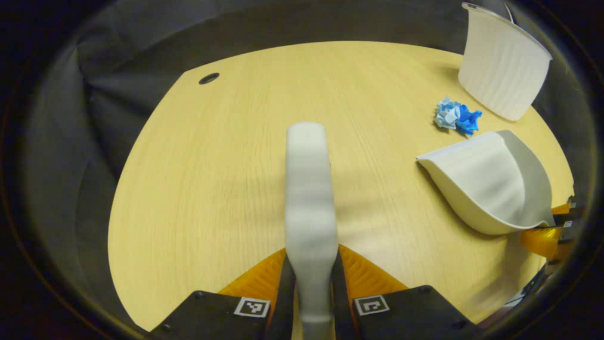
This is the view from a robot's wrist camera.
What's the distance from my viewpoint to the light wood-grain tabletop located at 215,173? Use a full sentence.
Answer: Judging by eye, the light wood-grain tabletop located at 215,173 is 0.220 m from the camera.
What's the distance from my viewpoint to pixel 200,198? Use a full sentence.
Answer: Judging by eye, pixel 200,198 is 0.202 m from the camera.
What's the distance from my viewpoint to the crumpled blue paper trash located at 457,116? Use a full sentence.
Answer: Judging by eye, the crumpled blue paper trash located at 457,116 is 0.193 m from the camera.
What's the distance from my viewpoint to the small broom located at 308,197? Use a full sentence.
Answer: Judging by eye, the small broom located at 308,197 is 0.127 m from the camera.
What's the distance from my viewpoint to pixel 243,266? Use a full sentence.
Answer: Judging by eye, pixel 243,266 is 0.156 m from the camera.
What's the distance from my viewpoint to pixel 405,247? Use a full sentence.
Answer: Judging by eye, pixel 405,247 is 0.150 m from the camera.
